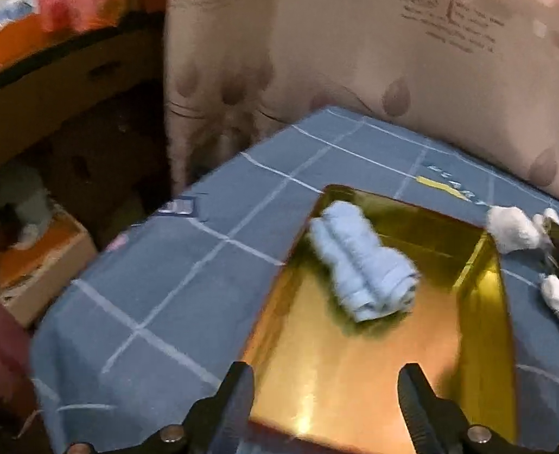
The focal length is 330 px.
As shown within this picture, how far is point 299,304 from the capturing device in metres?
0.263

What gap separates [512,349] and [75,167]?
0.848m

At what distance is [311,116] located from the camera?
561mm

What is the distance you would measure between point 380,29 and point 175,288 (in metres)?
0.524

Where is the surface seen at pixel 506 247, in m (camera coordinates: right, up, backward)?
(0.258, -0.015, -0.318)

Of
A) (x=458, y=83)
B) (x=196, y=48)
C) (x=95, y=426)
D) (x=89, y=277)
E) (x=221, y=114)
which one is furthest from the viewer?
(x=221, y=114)

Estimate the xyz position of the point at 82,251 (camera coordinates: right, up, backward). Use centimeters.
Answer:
(-50.1, -4.3, -74.0)

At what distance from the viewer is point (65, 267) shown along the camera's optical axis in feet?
2.290

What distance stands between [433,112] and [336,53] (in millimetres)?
208

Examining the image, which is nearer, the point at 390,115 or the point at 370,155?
the point at 370,155

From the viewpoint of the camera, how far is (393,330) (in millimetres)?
248

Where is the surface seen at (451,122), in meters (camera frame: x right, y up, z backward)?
(0.286, 0.191, -0.500)

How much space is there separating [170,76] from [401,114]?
1.466 feet

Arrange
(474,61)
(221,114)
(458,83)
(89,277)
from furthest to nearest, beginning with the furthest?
(221,114) → (458,83) → (474,61) → (89,277)

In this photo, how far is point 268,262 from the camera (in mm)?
305

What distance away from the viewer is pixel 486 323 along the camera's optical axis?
0.746 ft

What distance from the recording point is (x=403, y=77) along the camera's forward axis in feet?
1.687

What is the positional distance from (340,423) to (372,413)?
0.97 inches

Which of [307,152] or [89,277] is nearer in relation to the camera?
[89,277]

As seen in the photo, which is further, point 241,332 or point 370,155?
point 370,155

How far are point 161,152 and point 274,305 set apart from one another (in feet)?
2.617

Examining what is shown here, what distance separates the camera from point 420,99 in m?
0.516

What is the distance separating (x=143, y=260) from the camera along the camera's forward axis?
11.53 inches
